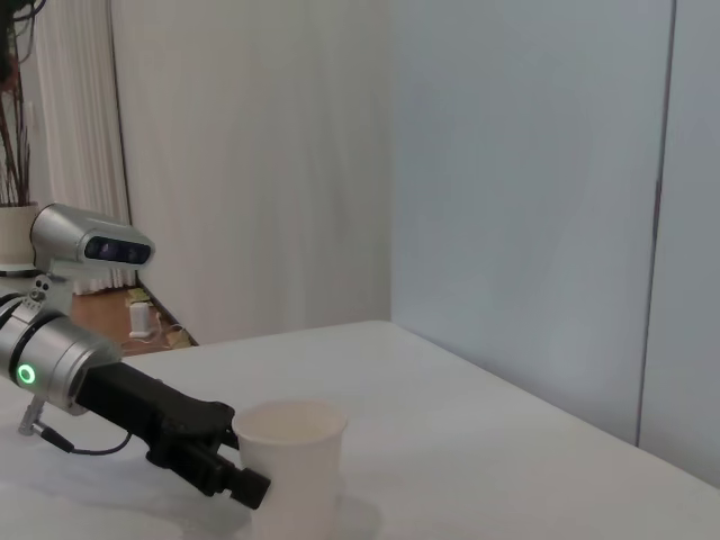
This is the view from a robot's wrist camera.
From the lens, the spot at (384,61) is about 40.0 inches away.
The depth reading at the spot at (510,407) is 25.0 inches.
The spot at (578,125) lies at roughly 23.2 inches from the camera.
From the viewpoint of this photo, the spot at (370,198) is 43.1 inches away.
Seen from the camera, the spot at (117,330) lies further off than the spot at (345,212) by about 61.2 inches.
